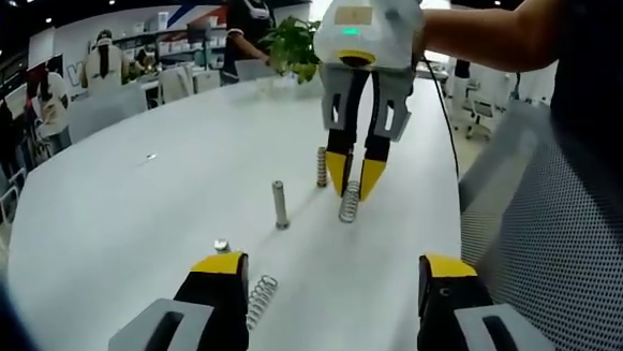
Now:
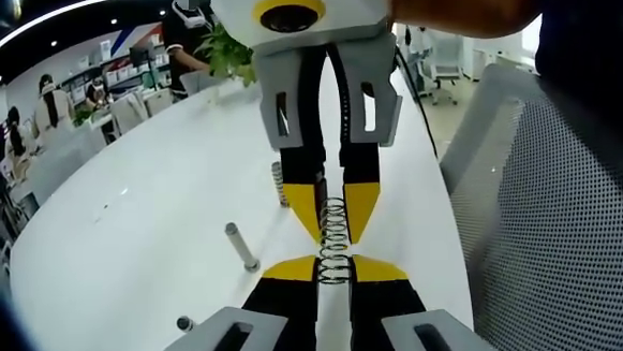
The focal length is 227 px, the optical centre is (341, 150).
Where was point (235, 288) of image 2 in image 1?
[263, 238]
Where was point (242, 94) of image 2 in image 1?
[295, 90]
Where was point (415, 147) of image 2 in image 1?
[440, 163]
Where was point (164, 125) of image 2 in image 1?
[214, 101]
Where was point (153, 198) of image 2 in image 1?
[198, 158]
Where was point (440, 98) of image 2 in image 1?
[475, 133]
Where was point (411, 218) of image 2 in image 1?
[426, 217]
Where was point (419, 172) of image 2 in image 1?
[441, 184]
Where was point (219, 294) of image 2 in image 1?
[247, 242]
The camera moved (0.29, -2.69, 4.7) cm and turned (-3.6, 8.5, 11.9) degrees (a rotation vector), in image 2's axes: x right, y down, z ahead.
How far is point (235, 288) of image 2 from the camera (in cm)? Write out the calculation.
Match in image 1: (263, 238)
Lens distortion: too large to triangulate
Depth by eye: about 16.5 cm
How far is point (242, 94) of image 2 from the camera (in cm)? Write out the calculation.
Match in image 1: (295, 90)
Lens distortion: too large to triangulate
Depth by eye: about 85.5 cm
